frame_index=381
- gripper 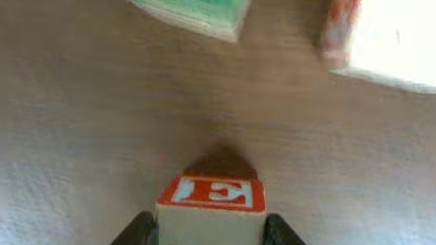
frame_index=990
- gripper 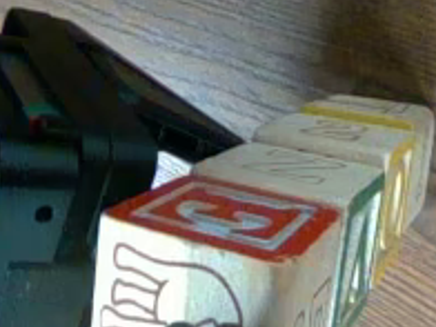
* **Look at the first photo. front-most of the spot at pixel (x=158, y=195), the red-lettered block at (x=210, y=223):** the red-lettered block at (x=210, y=223)
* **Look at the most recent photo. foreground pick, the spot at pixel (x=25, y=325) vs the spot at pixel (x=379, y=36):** the spot at pixel (x=25, y=325)
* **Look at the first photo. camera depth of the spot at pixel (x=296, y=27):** 11.3 centimeters
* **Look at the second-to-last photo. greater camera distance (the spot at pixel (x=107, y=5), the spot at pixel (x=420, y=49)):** the spot at pixel (x=107, y=5)
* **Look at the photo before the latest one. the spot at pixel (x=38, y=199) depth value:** 12.6 centimeters
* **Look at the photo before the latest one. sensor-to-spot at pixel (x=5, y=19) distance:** 11.8 centimeters
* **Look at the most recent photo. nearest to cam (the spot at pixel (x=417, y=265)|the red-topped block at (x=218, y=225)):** the red-topped block at (x=218, y=225)
